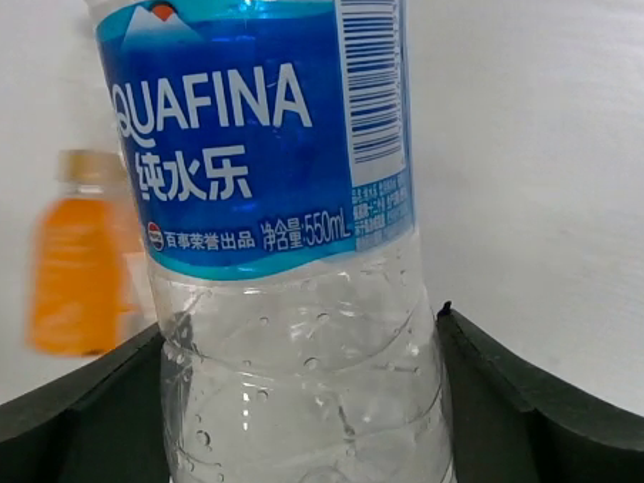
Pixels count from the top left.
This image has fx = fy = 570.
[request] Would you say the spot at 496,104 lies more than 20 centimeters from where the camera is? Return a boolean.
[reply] true
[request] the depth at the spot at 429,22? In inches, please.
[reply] ~9.7 inches
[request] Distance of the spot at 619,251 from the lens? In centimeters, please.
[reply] ~22.6 centimeters
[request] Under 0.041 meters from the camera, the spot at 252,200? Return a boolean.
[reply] false
